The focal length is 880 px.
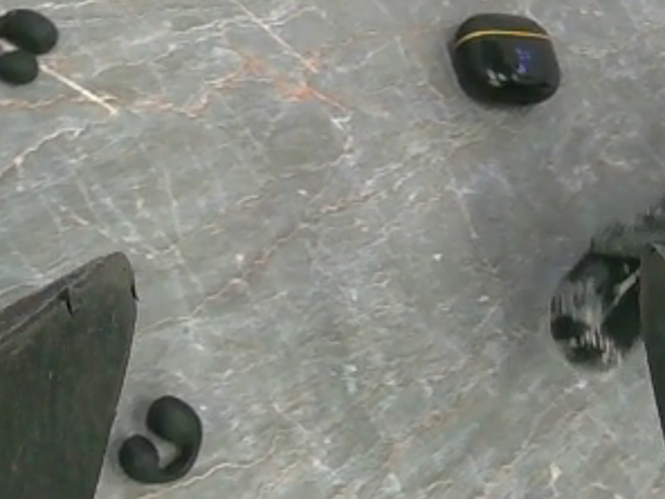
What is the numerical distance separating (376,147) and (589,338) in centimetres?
11.9

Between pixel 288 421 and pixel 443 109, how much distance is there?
16.1cm

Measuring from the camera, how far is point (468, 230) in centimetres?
37.5

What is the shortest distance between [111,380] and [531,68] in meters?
0.300

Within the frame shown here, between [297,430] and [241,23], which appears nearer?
[297,430]

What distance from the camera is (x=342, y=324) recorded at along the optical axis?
33.3cm

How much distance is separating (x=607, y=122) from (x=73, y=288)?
0.363 m

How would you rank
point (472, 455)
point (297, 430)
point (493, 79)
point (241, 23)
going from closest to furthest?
point (297, 430), point (472, 455), point (241, 23), point (493, 79)

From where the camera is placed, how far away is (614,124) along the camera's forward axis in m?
0.443

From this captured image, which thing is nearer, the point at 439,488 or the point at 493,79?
the point at 439,488

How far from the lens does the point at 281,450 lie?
307mm

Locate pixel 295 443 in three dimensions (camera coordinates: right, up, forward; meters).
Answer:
(-0.012, -0.066, 0.310)

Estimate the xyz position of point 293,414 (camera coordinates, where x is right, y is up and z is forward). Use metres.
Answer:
(-0.013, -0.056, 0.313)

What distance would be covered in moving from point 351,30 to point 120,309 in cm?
26.4

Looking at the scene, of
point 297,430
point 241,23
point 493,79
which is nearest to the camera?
point 297,430

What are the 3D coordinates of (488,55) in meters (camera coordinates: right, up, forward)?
(0.071, 0.088, 0.390)

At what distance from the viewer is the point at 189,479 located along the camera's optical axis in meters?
0.290

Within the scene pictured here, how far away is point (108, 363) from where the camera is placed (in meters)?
0.142

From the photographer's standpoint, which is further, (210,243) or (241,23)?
(241,23)

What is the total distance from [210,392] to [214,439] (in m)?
0.015

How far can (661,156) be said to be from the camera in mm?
451

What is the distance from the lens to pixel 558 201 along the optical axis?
40.5cm

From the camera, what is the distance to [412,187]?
0.370 meters
